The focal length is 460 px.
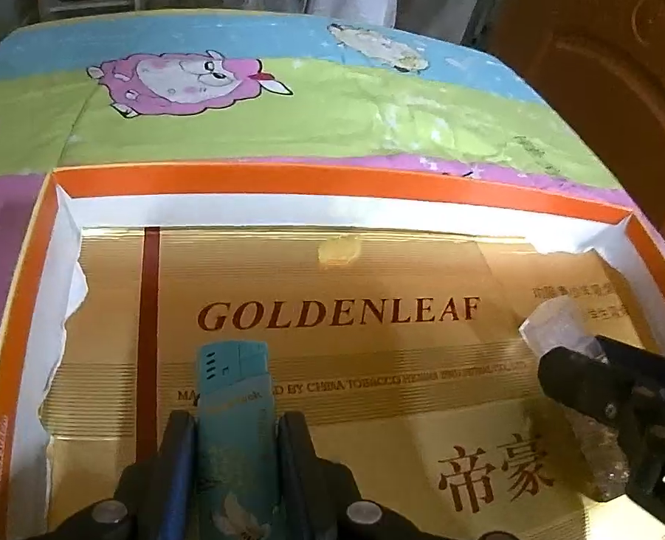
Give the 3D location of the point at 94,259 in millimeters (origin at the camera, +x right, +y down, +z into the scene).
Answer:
(-88, -5, 152)

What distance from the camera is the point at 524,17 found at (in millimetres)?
797

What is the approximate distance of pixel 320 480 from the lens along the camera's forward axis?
0.082 m

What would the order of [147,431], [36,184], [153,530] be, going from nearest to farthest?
1. [153,530]
2. [147,431]
3. [36,184]

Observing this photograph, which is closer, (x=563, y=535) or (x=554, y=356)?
(x=563, y=535)

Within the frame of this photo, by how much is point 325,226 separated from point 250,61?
18.2 cm

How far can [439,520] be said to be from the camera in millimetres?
117

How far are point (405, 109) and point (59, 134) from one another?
0.217 m

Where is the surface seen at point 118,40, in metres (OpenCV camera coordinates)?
(-0.161, -0.190, 0.303)

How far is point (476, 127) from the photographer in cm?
31.2

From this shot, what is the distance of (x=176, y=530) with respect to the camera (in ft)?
0.235

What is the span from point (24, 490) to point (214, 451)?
5.4 cm

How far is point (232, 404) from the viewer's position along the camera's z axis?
113mm

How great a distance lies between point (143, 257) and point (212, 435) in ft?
0.267

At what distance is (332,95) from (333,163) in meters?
0.080

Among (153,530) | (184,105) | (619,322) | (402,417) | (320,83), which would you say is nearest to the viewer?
(153,530)

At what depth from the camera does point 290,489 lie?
0.086m

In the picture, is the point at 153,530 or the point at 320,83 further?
the point at 320,83

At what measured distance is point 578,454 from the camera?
14.4 cm

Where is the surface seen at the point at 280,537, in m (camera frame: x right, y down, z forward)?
(-0.010, 0.063, 0.094)

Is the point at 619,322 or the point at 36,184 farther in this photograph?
the point at 619,322

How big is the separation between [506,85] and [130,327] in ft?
1.395

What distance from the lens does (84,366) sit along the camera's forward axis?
123mm
